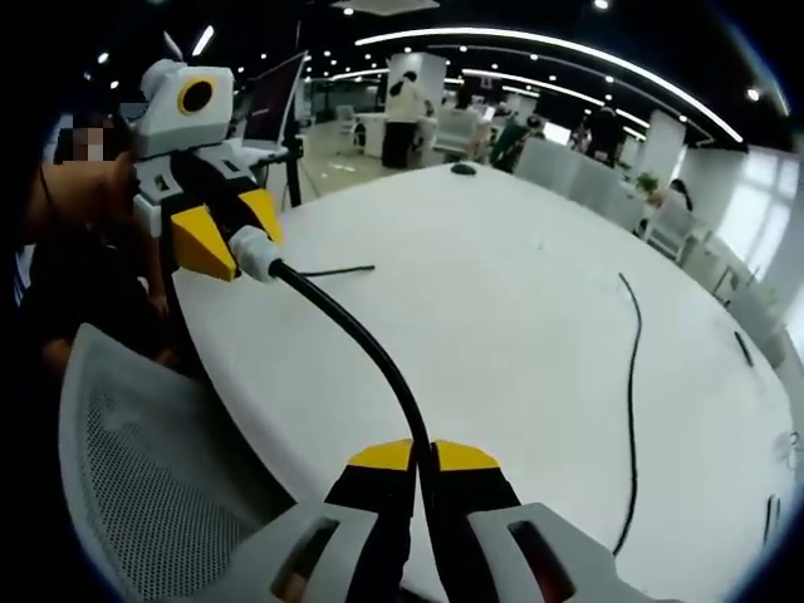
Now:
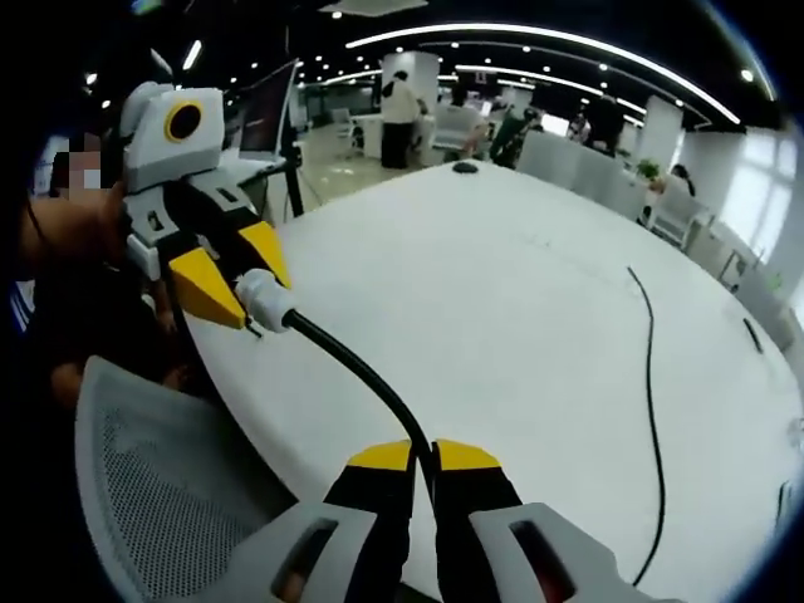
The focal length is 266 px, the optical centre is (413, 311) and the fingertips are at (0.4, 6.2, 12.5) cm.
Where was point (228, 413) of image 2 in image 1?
[215, 396]
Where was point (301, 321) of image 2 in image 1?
[287, 271]
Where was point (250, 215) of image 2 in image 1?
[250, 183]
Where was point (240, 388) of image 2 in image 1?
[230, 375]
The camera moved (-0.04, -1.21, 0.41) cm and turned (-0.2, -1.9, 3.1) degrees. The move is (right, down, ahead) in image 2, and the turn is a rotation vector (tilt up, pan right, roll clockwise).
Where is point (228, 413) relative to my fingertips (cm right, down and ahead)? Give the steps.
In image 1: (215, 396)
Lens distortion: too large to triangulate
Depth ≈ 24.2 cm
Right of the camera ≈ -22.0 cm
Down from the camera ≈ 12.2 cm
From the fingertips = (right, down, depth) - fingertips = (-22.0, 12.2, 24.2) - (0.4, 6.2, 12.5) = (-22.4, 6.0, 11.7) cm
Is that point where the fingertips would close? no
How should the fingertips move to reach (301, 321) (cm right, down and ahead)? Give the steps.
In image 1: (287, 271)
Lens distortion: too large to triangulate
Depth ≈ 10.3 cm
Right of the camera ≈ -4.6 cm
Down from the camera ≈ 0.4 cm
From the fingertips = (right, down, depth) - fingertips = (-4.6, 0.4, 10.3) - (0.4, 6.2, 12.5) = (-5.0, -5.8, -2.2) cm
Is that point where the fingertips would close? no
